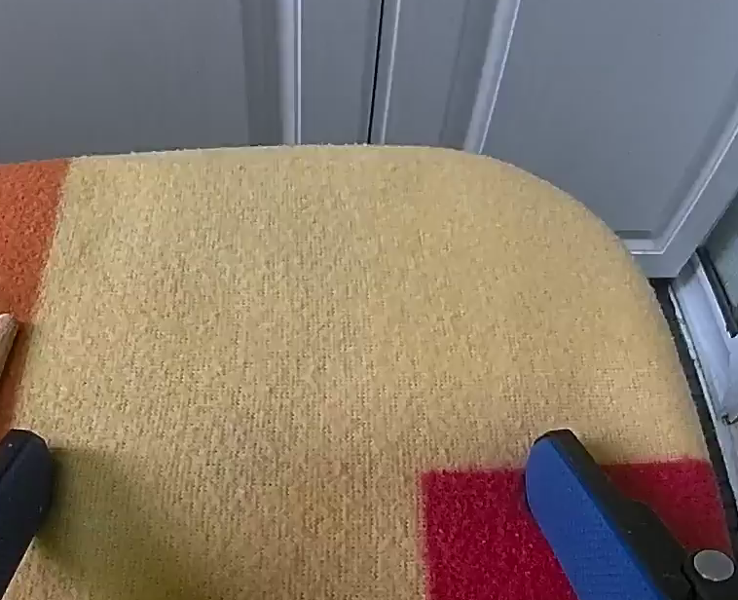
Q1. In this picture, how far from the camera is point (x=645, y=156) (cm)? Answer in JSON.
A1. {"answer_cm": 56.1}

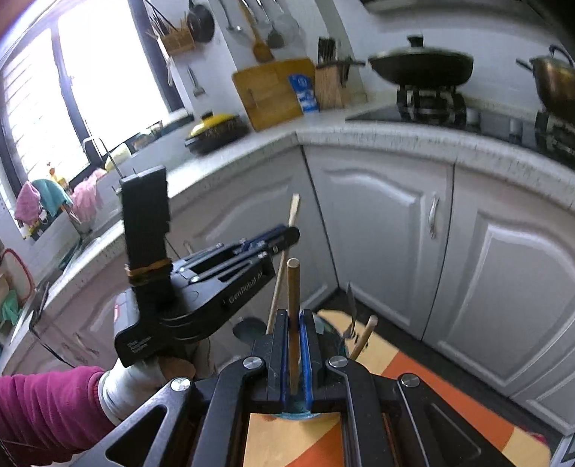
Q2. In this picture, how far from the camera is point (x=211, y=390) (cm)? Answer in JSON.
A2. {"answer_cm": 6.2}

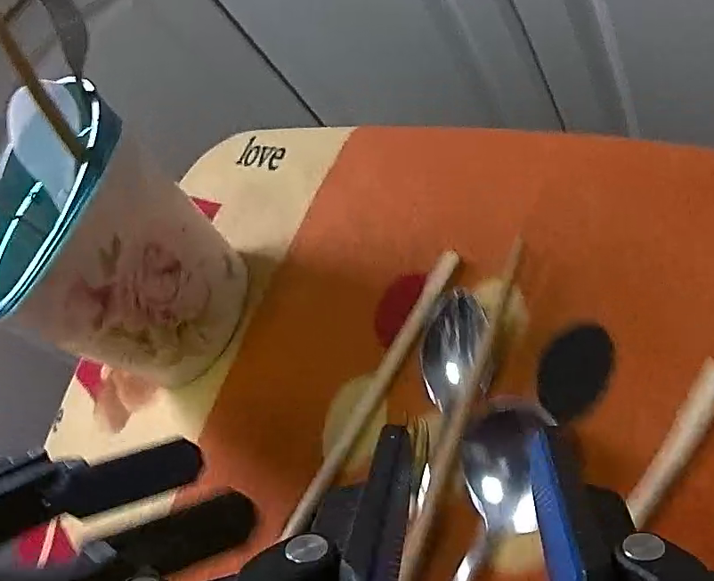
Q3. In this picture, how far from the camera is point (x=282, y=273) (cm)? Answer in JSON.
A3. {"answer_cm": 29.4}

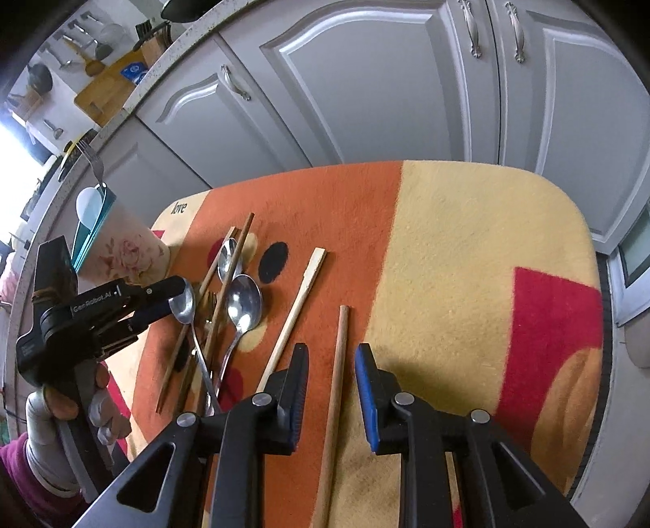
Q4. In this picture, how far from the camera is point (x=369, y=339) (cm)? Answer in JSON.
A4. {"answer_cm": 14.3}

